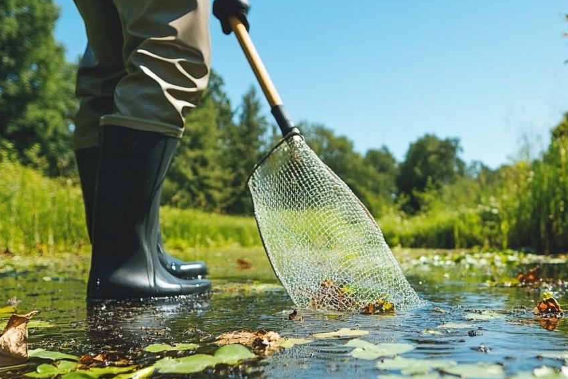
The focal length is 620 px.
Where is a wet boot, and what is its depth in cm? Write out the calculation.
Location: (132, 219)
Opposite edges: (128, 128), (135, 297)
Size in pixels = √((135 - 128)² + (297 - 128)²) = 169 px
Real size ≈ 34.2 cm
Depth = focal length · real size / size in pixels = 620 · 34.2 / 169 = 125.5 cm
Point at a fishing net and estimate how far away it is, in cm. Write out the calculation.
Location: (324, 236)
Opposite edges: (264, 158), (382, 311)
Size in pixels = √((382 - 264)² + (311 - 158)²) = 193 px
Real size ≈ 39.5 cm
Depth = focal length · real size / size in pixels = 620 · 39.5 / 193 = 126.9 cm
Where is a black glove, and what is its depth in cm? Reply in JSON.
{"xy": [229, 3], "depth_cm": 139.0}
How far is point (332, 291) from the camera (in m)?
1.208
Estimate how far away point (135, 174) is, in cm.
123.4
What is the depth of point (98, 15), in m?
1.358
